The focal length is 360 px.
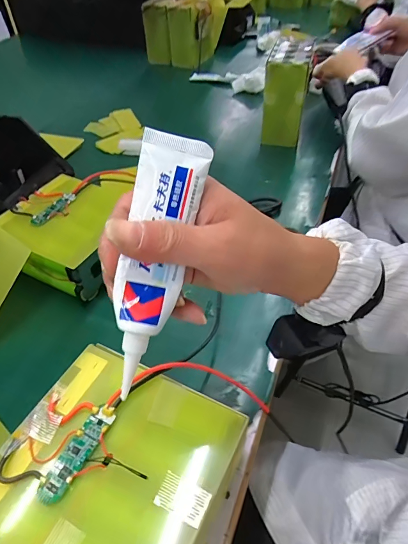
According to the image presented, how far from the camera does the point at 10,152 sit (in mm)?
576

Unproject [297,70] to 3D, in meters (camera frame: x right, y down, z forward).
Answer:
(0.152, -0.328, 0.594)

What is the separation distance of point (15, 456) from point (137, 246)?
0.180m

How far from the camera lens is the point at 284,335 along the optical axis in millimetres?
299

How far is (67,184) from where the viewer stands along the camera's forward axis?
1.600 ft

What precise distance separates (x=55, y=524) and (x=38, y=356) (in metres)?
0.192

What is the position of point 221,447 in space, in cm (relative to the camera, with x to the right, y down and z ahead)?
(1.2, 12.0, 25.0)

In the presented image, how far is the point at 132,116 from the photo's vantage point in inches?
30.53

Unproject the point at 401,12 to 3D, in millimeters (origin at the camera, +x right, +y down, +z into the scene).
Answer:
(623, -816, 1145)

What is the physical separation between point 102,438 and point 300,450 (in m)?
0.263

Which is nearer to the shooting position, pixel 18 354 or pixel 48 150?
pixel 18 354

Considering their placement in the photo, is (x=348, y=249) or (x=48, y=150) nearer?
(x=348, y=249)

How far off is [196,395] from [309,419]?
2.865 feet

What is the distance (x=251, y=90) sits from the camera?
34.11 inches

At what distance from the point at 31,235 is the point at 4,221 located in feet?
0.151

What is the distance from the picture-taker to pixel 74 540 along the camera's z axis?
214 millimetres

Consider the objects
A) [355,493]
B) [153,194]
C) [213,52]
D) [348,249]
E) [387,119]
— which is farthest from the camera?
[213,52]

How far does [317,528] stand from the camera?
0.366 metres

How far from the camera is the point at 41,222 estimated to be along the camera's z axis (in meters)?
0.430

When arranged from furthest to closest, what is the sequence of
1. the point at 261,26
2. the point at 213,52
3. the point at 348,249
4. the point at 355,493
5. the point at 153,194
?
the point at 261,26, the point at 213,52, the point at 355,493, the point at 348,249, the point at 153,194

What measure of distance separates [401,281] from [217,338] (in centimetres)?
18.3

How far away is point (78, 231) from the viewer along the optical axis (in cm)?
42.2

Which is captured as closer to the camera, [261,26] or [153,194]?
[153,194]
